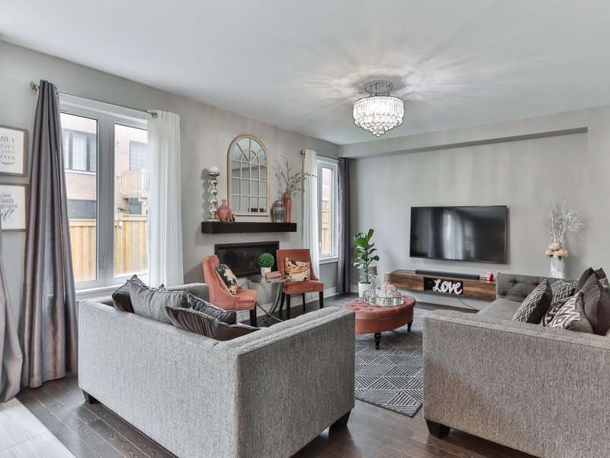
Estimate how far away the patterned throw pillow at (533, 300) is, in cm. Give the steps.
Endpoints: (547, 280), (519, 322)
True size ≈ 32.4 cm
Apparent size = √((547 − 519)² + (322 − 280)²) = 50 px
Focal length ≈ 380 px
Distance = focal length × true size ÷ apparent size = 380 × 32.4 ÷ 50 = 246.2 cm
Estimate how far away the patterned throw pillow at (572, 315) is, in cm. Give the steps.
Endpoints: (546, 326), (591, 326)
True size ≈ 23.8 cm
Apparent size = 591 − 546 = 45 px
Distance = focal length × true size ÷ apparent size = 380 × 23.8 ÷ 45 = 201.0 cm
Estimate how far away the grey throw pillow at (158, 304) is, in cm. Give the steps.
Endpoints: (129, 295), (187, 303)
True size ≈ 32.9 cm
Apparent size = √((187 − 129)² + (303 − 295)²) = 59 px
Distance = focal length × true size ÷ apparent size = 380 × 32.9 ÷ 59 = 211.9 cm
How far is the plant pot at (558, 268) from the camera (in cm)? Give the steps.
Endpoints: (557, 256), (557, 278)
True size ≈ 26.8 cm
Apparent size = 278 − 256 = 22 px
Distance = focal length × true size ÷ apparent size = 380 × 26.8 ÷ 22 = 462.9 cm
